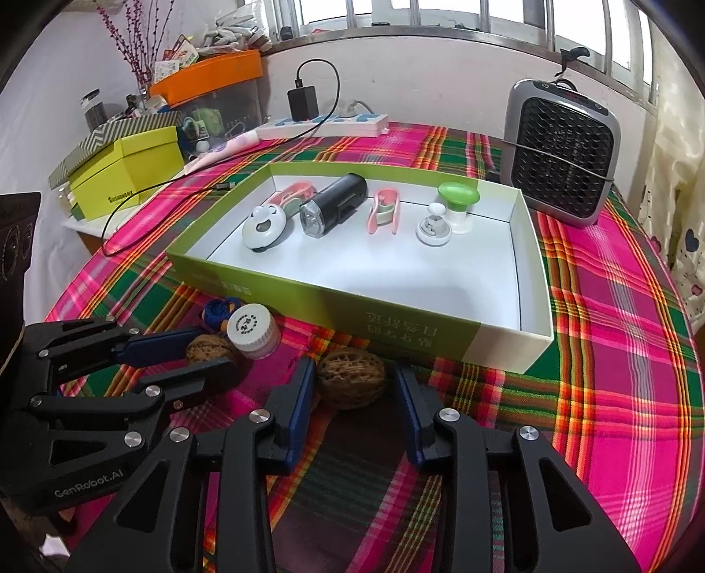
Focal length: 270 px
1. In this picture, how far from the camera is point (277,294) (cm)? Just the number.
14.1
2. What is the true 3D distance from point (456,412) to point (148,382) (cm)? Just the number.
12.2
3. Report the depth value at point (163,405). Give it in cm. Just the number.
8.5
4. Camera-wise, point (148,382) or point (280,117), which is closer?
point (148,382)
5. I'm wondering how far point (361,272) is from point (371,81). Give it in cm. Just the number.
51.5
